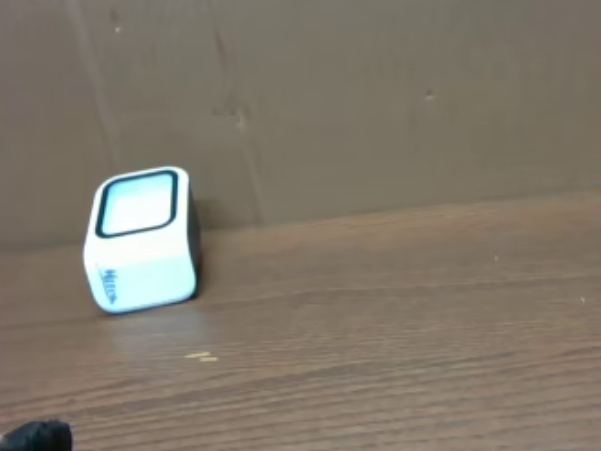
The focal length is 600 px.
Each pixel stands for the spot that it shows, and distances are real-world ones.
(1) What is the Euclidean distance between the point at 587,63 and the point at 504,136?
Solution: 102 mm.
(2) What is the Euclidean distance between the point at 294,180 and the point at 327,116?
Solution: 80 mm.
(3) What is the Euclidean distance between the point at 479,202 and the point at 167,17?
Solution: 367 mm.
